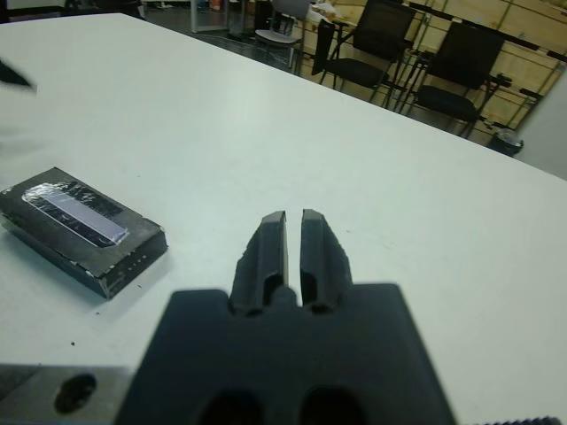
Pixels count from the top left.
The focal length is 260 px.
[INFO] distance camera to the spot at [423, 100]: 195cm
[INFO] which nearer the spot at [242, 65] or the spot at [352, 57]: the spot at [242, 65]
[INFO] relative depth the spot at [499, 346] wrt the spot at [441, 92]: -187cm
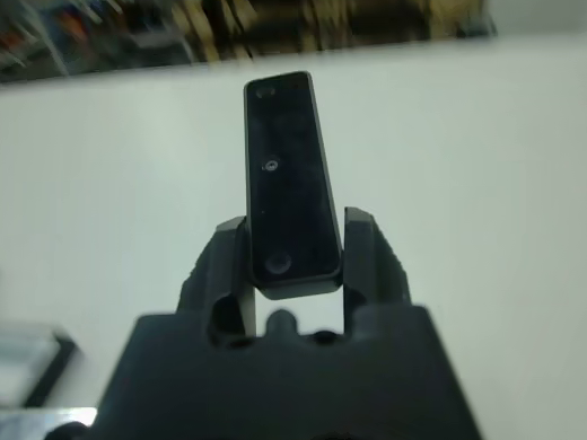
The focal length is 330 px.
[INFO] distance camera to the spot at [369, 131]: 47cm
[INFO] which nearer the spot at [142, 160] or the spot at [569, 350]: the spot at [569, 350]
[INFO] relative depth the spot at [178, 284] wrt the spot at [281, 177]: 16cm
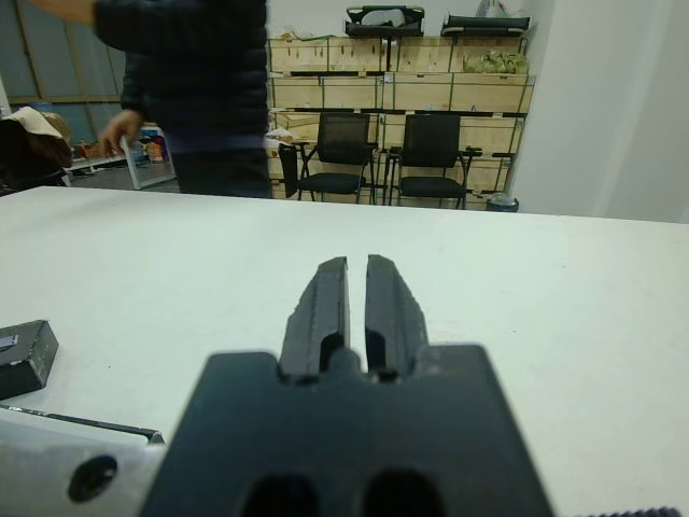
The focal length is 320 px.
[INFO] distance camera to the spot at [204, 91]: 78cm
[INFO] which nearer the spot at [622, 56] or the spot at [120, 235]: the spot at [120, 235]
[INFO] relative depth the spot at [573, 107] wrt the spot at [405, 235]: 158cm
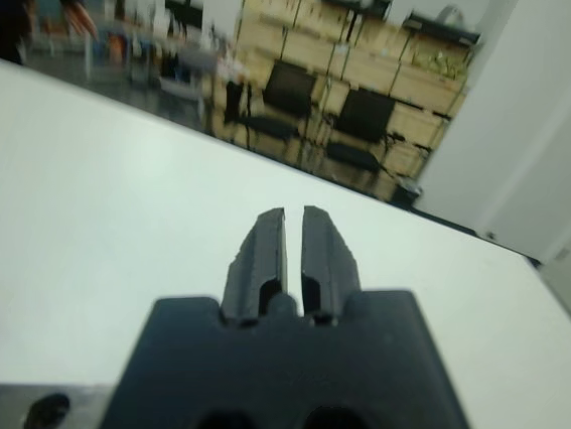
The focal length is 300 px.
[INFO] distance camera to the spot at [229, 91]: 245cm
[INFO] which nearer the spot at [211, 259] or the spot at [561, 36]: the spot at [211, 259]
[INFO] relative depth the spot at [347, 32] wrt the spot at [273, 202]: 195cm
